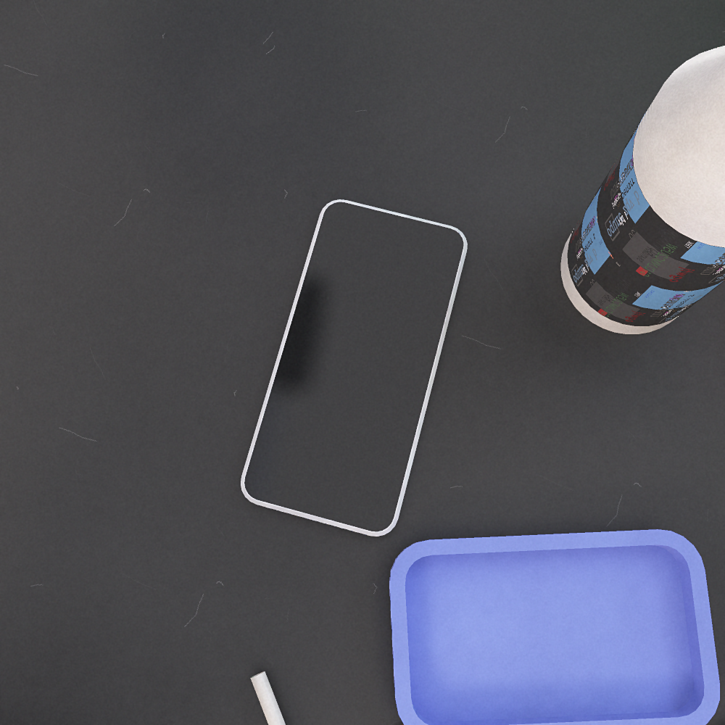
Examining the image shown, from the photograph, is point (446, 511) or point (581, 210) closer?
point (446, 511)

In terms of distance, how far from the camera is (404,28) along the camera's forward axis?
44.1 cm

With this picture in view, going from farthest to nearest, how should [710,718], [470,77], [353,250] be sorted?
[470,77], [353,250], [710,718]

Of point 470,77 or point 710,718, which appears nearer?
point 710,718

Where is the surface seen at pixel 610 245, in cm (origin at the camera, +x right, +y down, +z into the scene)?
(9.9, -4.7, 33.6)

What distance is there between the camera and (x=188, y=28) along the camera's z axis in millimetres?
443

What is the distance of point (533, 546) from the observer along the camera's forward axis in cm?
36.5

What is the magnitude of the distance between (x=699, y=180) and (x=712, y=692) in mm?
217

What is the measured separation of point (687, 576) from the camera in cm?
36.5

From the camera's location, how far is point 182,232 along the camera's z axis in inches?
16.45

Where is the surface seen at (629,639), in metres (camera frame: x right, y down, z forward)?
(0.117, 0.121, 0.368)

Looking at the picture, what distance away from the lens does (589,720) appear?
1.151 ft

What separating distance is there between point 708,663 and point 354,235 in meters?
0.246

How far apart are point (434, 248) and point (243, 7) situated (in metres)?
0.170

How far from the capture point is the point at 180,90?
1.427 feet

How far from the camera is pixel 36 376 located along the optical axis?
40.3 cm

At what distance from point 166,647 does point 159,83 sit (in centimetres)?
28.0
